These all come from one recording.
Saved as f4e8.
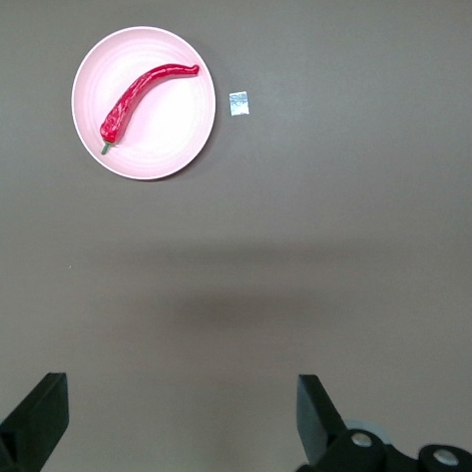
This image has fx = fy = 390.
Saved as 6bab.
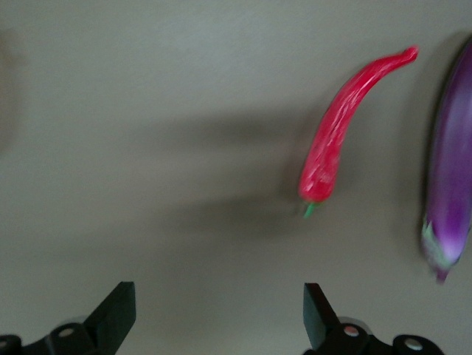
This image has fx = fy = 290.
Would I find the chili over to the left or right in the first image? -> left
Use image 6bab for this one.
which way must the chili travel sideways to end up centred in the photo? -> left
